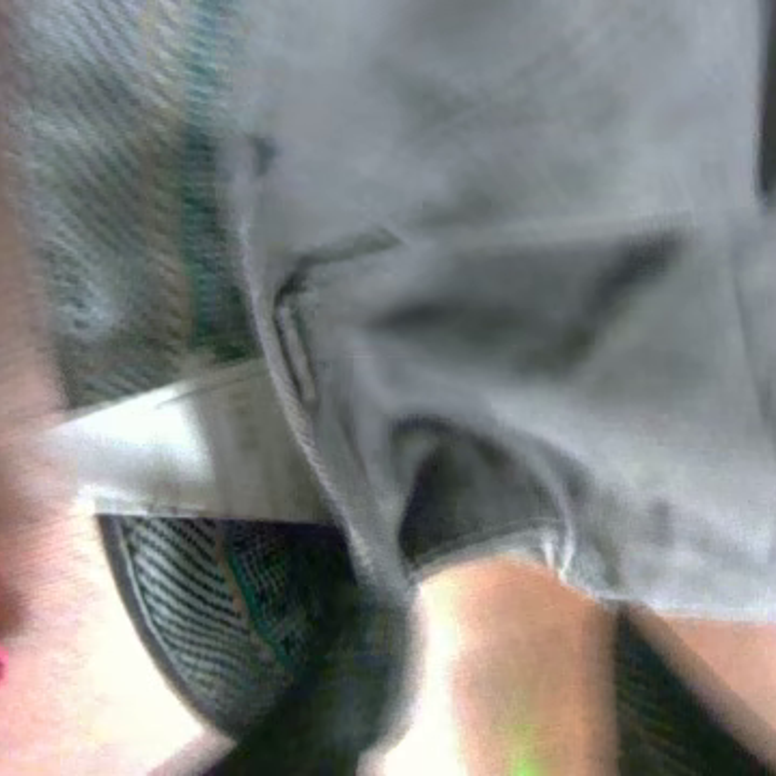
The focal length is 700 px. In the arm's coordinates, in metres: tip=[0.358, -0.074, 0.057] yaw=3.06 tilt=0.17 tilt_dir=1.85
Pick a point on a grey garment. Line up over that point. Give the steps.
Grey garment: at (714, 266)
Spot straight below the gripper: (471, 373)
Offset right in the image ≈ 0.048 m
Offset up in the image ≈ 0.022 m
Image right, in the arm's axes = (cos(yaw), sin(yaw)) = (cos(3.06), sin(3.06)) = (-0.997, 0.082)
Image up, in the arm's axes = (-sin(yaw), cos(yaw)) = (-0.082, -0.997)
Move = offset right · image right + offset up · image up = 0.048 · (-0.997, 0.082) + 0.022 · (-0.082, -0.997) = (-0.050, -0.018) m
Goal = tip + move = (0.358, -0.074) + (-0.050, -0.018) = (0.308, -0.092) m
Distance to move = √((-0.050)² + (-0.018)²) = 0.053 m
Lined up to begin with (within 0.02 m)? 0.053 ≥ 0.02, so no
